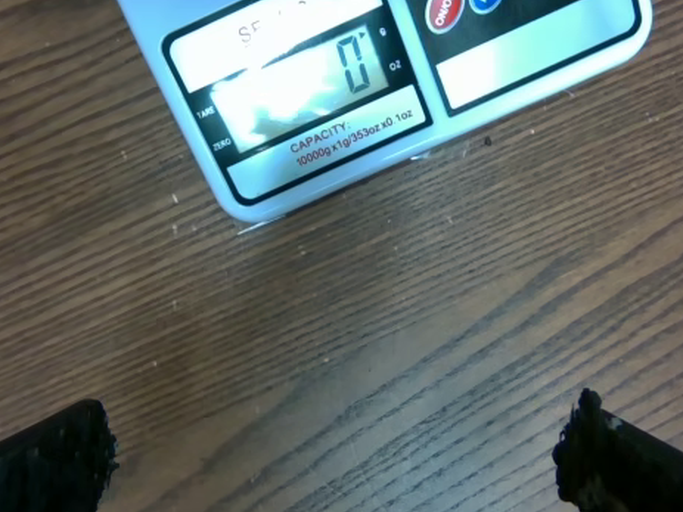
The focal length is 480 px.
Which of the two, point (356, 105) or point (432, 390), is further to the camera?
point (432, 390)

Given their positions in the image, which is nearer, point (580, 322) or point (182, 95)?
point (182, 95)

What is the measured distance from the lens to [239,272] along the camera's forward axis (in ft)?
0.570

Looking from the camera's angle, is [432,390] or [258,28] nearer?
[258,28]

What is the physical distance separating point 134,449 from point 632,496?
168 millimetres

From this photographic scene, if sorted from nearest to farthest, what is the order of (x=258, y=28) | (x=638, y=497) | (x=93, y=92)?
(x=638, y=497)
(x=258, y=28)
(x=93, y=92)

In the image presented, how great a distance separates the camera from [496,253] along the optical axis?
175mm

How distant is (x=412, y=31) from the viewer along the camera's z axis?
0.481 ft

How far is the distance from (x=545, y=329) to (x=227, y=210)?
124mm

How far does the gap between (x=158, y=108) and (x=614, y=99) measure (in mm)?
160

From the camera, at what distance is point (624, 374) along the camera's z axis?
18.3 cm

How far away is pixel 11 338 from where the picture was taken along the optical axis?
17.5 centimetres

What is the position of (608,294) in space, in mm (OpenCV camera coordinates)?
(101, 14, 178)

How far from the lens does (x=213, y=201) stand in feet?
0.559

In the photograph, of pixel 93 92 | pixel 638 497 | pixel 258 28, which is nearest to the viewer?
pixel 638 497

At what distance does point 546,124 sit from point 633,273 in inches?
2.57

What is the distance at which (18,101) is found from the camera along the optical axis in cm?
16.4

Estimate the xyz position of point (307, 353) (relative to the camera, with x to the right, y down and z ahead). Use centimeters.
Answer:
(-1.3, 3.6, 17.9)

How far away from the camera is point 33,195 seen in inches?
6.63

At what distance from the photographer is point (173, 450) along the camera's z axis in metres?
0.183

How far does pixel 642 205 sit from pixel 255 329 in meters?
0.149

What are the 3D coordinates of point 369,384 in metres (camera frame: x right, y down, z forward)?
(0.011, 0.049, 0.181)
